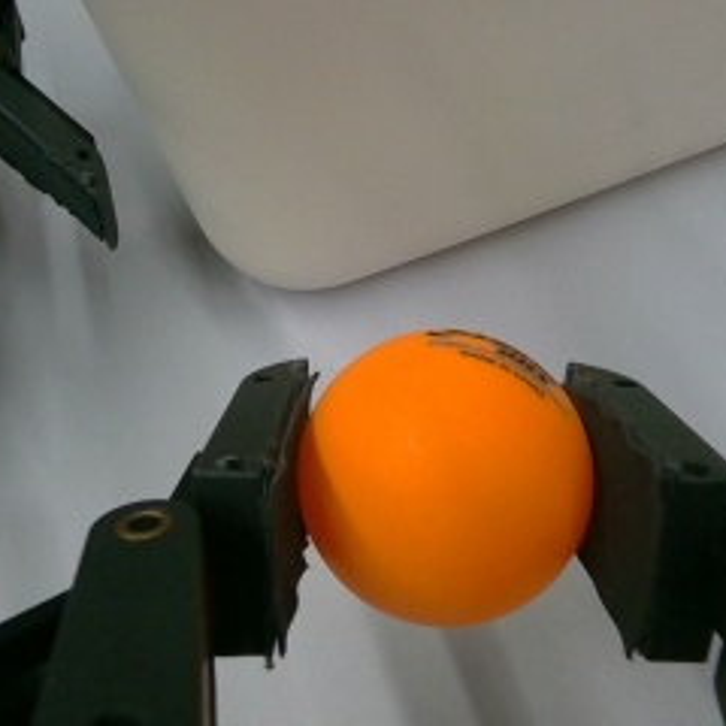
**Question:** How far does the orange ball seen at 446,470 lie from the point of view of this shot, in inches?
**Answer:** 2.5 in

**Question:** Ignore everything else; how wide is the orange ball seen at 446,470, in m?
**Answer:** 0.033 m

